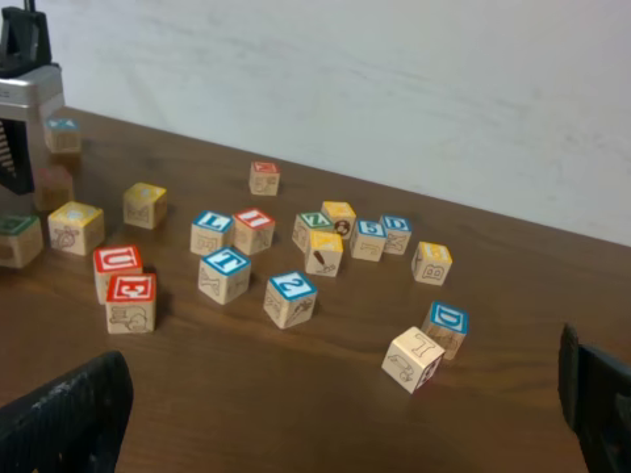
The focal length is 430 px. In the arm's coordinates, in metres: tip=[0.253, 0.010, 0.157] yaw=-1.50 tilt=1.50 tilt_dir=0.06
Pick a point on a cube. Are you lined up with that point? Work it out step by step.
Cube: at (75, 221)
Going straight down, the gripper lands: below the picture
Error right in the picture ≈ -0.196 m
Error up in the picture ≈ 0.235 m
Picture right, in the arm's axes = (cos(yaw), sin(yaw)) = (cos(-1.50), sin(-1.50)) = (0.071, -0.997)
Picture up, in the arm's axes = (-sin(yaw), cos(yaw)) = (0.997, 0.071)
Move = error right × picture right + error up × picture up = -0.196 × (0.071, -0.997) + 0.235 × (0.997, 0.071) = (0.220, 0.212) m
Target = tip + move = (0.253, 0.010) + (0.220, 0.212) = (0.473, 0.222) m
Length of the move = √(0.220² + 0.212²) = 0.306 m
Lined up (within 0.02 m)? 0.306 ≥ 0.02, so no
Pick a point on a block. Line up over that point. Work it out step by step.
Block: at (414, 354)
Going straight down, the gripper lands: below the picture
Error right in the picture ≈ 0.081 m
Error up in the picture ≈ 0.162 m
Picture right, in the arm's axes = (cos(yaw), sin(yaw)) = (cos(-1.50), sin(-1.50)) = (0.071, -0.997)
Picture up, in the arm's axes = (-sin(yaw), cos(yaw)) = (0.997, 0.071)
Move = error right × picture right + error up × picture up = 0.081 × (0.071, -0.997) + 0.162 × (0.997, 0.071) = (0.167, -0.069) m
Target = tip + move = (0.253, 0.010) + (0.167, -0.069) = (0.420, -0.059) m
Length of the move = √(0.167² + (-0.069)²) = 0.181 m
Lined up before the move (within 0.02 m)? 0.181 ≥ 0.02, so no
